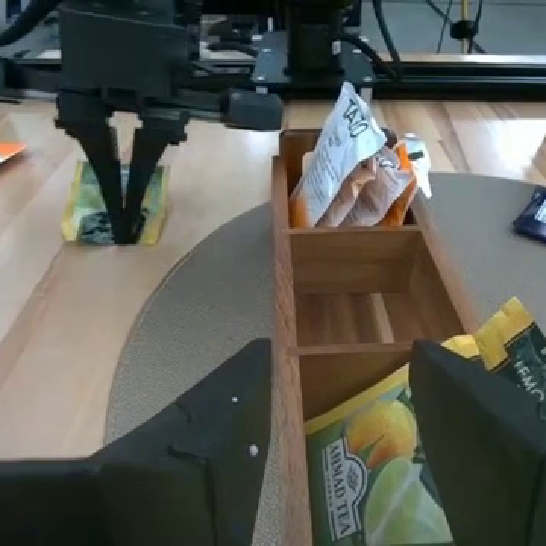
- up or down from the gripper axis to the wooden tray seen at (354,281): down
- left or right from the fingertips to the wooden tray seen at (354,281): right
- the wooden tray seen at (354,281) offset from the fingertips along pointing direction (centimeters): 14
